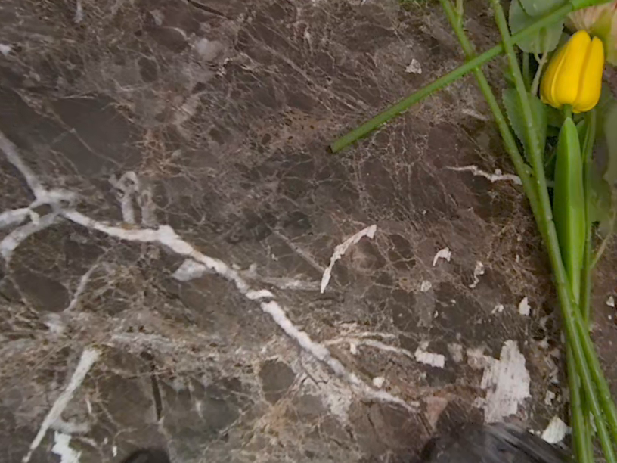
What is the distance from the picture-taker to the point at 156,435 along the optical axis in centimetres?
23.0

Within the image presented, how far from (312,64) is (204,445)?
17.3cm

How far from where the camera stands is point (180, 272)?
0.238 meters

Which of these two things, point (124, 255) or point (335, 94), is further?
point (335, 94)

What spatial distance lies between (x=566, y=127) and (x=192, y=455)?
241 millimetres

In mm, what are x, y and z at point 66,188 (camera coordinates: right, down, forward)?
(-95, -18, 230)

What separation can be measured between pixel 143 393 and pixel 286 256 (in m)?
0.077

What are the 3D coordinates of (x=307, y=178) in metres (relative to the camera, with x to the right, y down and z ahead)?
(0.001, -0.025, 0.257)

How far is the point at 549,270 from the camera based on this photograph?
0.291 meters

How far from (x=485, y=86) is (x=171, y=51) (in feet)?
0.562

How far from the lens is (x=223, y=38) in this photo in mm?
253

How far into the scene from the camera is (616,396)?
0.296m

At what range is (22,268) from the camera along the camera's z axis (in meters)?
0.223

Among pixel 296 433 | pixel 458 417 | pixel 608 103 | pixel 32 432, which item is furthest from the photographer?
pixel 608 103

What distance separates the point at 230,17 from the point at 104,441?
181 millimetres

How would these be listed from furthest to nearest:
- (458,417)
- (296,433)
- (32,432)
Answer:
1. (458,417)
2. (296,433)
3. (32,432)

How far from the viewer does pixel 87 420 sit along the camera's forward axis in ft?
0.735

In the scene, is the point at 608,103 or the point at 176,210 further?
the point at 608,103

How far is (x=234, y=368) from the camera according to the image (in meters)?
0.240

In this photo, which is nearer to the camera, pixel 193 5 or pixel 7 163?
pixel 7 163

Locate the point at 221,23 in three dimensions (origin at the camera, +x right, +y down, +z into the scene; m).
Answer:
(-0.040, -0.095, 0.253)

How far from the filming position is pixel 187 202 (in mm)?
241

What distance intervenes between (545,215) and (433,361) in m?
0.099
